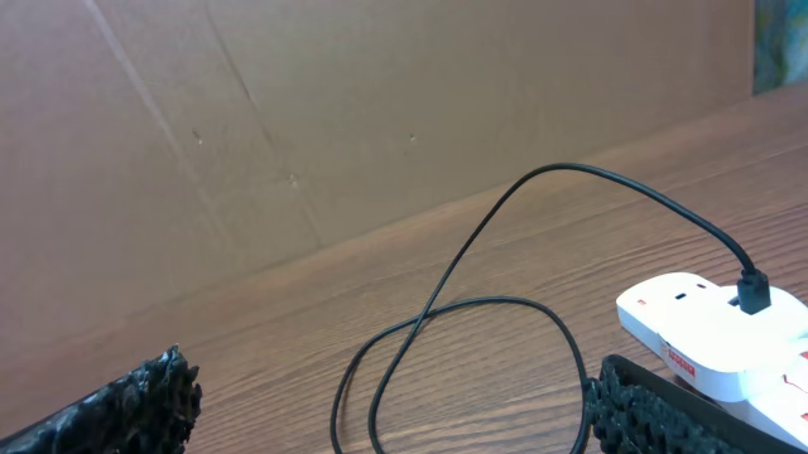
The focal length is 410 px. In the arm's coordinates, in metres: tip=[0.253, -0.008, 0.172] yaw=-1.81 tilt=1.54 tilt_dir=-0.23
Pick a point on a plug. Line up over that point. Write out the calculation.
Plug: pixel (753, 284)
Where the gripper would land: below the image
Offset right in the image ≈ 0.157 m
Offset up in the image ≈ 0.110 m
Image right, in the arm's axes = (cos(yaw), sin(yaw)) = (cos(-1.81), sin(-1.81)) = (-0.237, -0.972)
Image up, in the arm's axes = (-sin(yaw), cos(yaw)) = (0.972, -0.237)
Move = offset right × image right + offset up × image up = 0.157 × (-0.237, -0.972) + 0.110 × (0.972, -0.237) = (0.070, -0.179) m
Target = tip + move = (0.253, -0.008) + (0.070, -0.179) = (0.323, -0.187) m
Distance to move = √(0.070² + (-0.179)²) = 0.192 m
Lined up before the move (within 0.02 m)? 0.192 ≥ 0.02, so no
